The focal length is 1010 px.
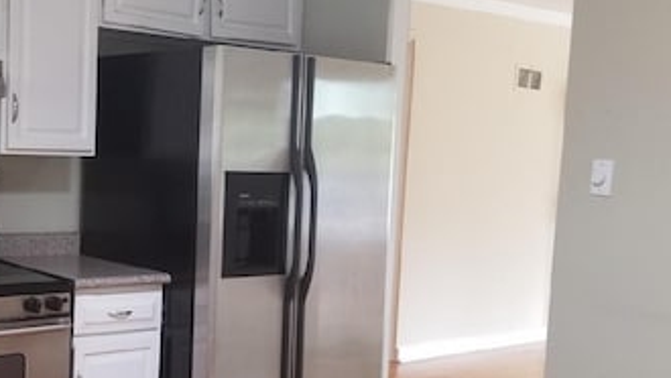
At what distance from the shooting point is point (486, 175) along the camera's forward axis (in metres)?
7.08

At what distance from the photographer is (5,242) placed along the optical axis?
3675 mm

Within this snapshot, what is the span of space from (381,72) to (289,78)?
0.45 meters

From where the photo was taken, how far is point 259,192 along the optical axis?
353cm

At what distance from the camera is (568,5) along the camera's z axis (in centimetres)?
693

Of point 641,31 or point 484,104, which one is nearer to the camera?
point 641,31

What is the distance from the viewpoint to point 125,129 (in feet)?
12.1

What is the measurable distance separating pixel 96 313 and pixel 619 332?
1696 millimetres

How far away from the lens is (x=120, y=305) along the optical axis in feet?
11.1

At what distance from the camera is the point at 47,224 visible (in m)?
3.81

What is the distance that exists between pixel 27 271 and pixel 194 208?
1.99 feet

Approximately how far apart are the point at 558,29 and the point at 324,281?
438 cm

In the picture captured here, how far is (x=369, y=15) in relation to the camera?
13.6 ft

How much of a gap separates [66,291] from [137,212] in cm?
55

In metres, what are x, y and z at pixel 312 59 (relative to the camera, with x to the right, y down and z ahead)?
(-0.09, -0.46, 3.63)

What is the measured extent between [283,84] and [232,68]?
9.0 inches

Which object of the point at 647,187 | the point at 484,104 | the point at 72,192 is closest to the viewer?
the point at 647,187

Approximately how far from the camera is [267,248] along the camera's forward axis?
358cm

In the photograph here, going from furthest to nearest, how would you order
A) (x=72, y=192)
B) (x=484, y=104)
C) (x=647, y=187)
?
(x=484, y=104) > (x=72, y=192) > (x=647, y=187)

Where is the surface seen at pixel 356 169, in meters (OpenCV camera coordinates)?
(0.08, -0.07, 3.79)

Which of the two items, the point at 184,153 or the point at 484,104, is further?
the point at 484,104

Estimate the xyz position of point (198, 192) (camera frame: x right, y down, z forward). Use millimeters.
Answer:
(-467, 10, 3413)

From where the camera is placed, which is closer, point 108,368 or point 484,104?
point 108,368
